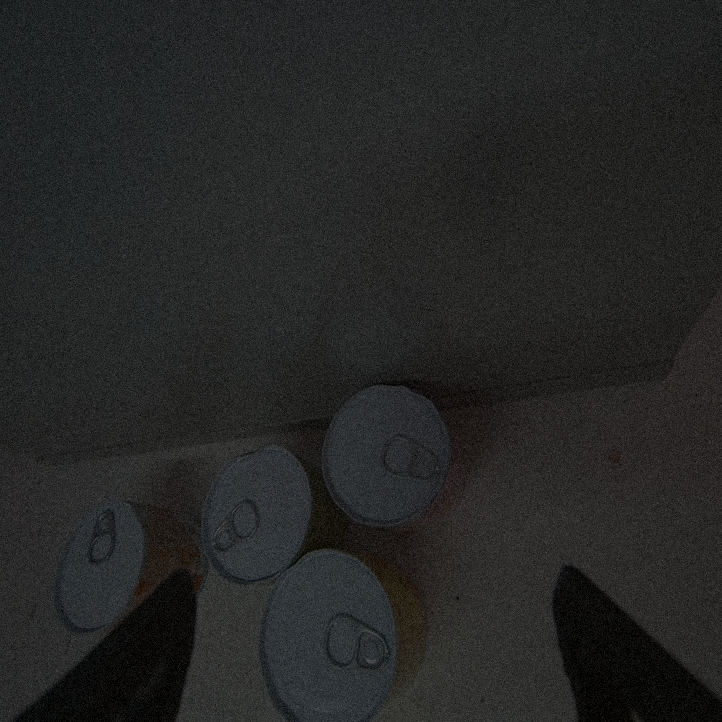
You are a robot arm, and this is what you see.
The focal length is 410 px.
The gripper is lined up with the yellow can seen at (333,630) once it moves 1.5 centimetres to the left and 11.5 centimetres down.
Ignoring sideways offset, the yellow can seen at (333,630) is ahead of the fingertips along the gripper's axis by 6.1 centimetres.
